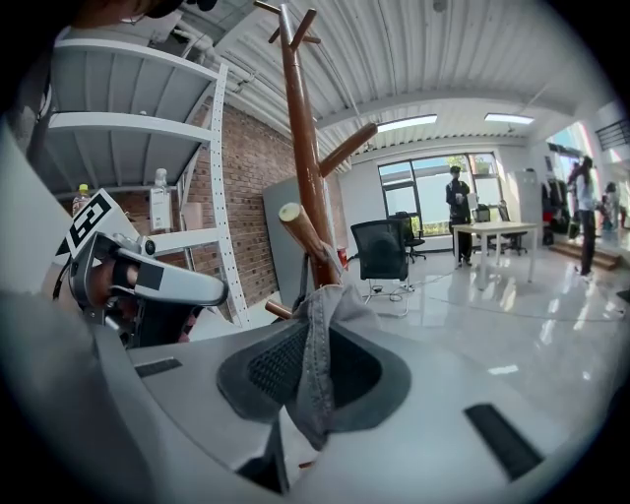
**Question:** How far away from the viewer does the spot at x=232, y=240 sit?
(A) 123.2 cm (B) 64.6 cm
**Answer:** A

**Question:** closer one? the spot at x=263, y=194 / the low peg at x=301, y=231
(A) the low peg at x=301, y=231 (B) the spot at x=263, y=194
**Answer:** A

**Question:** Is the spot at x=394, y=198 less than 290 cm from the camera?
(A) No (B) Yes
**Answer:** A

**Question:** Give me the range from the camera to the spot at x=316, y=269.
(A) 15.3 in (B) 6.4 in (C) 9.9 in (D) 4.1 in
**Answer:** B

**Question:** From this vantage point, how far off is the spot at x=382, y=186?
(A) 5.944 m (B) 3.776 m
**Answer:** B

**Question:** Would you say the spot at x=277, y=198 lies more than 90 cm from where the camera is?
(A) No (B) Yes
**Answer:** B

